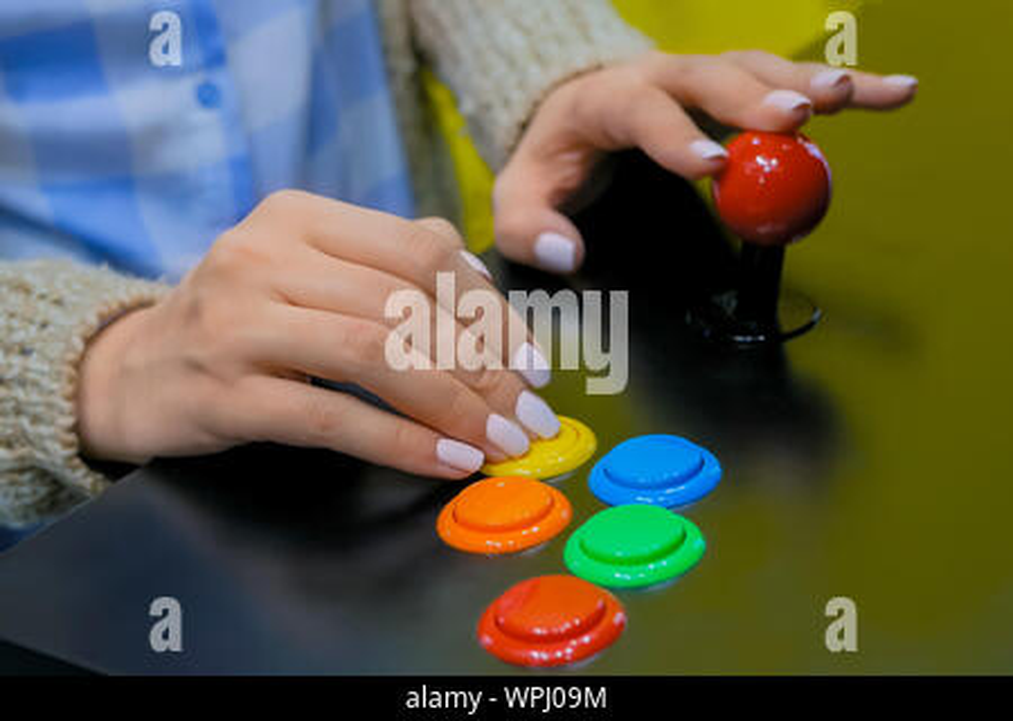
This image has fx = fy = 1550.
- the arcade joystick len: 6.2 centimetres.
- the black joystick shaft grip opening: 1.2 centimetres.
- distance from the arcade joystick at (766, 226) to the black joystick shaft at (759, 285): 2.3 centimetres.
